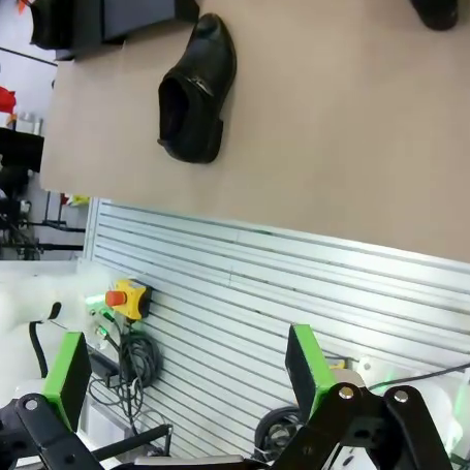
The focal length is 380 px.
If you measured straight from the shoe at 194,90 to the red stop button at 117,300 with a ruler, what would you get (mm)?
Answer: around 506 millimeters
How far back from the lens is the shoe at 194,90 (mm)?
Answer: around 539 millimeters
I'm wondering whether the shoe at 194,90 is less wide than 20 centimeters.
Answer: yep
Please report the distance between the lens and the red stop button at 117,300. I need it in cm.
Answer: around 84.0 centimeters
